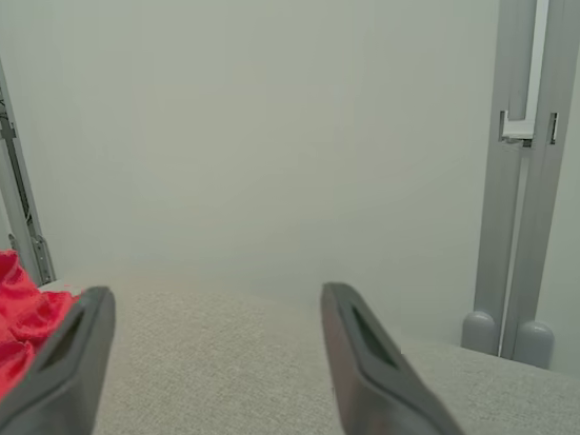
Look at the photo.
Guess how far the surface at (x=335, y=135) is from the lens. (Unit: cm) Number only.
78.4

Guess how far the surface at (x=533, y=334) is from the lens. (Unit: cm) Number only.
72.2

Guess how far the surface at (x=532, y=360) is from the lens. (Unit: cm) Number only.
72.6

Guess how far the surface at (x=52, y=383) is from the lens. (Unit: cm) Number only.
7.8

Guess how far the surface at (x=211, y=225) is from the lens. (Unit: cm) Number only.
95.7

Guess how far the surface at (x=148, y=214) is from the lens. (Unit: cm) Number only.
103.3

